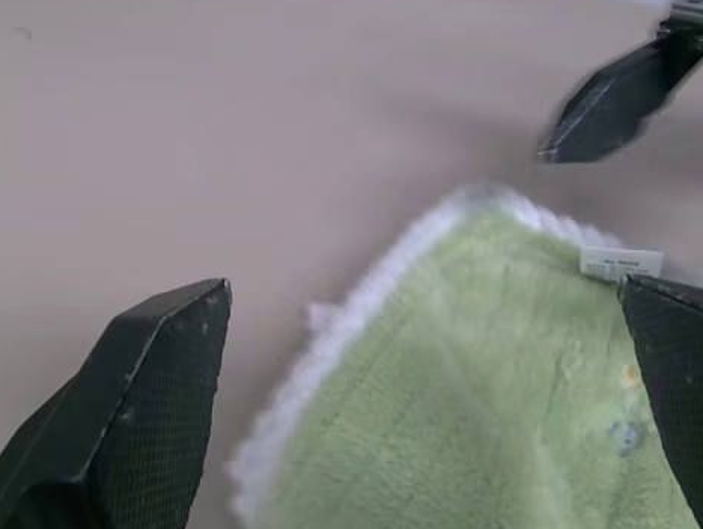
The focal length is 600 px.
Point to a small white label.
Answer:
(620, 262)

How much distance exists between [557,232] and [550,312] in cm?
4.3

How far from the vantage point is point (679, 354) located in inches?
3.26

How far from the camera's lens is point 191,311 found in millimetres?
87

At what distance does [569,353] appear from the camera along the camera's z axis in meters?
0.191

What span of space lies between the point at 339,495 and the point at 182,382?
8.5 centimetres

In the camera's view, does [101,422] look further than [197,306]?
No

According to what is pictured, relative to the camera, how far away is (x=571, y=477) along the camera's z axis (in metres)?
0.164

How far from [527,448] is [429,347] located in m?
0.041

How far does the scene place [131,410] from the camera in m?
0.066

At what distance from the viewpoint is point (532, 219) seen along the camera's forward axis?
0.768 ft

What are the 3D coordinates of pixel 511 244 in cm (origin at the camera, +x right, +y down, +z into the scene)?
(6.1, -0.8, 22.4)

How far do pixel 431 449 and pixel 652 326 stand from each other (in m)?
0.086

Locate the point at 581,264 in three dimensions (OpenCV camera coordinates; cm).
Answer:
(8.7, 0.0, 22.1)

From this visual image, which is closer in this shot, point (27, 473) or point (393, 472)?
point (27, 473)

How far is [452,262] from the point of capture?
21.5cm

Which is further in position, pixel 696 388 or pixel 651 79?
pixel 651 79

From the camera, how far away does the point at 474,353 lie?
0.187m
